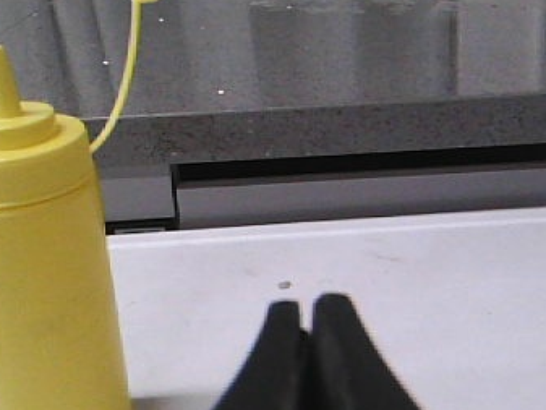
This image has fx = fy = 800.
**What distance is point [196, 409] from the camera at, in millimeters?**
428 mm

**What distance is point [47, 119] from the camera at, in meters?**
0.337 m

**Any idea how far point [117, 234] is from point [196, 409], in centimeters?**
23.3 cm

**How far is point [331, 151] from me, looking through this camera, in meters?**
0.583 m

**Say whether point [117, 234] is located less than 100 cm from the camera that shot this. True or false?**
true

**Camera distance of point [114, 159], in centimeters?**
59.0 cm

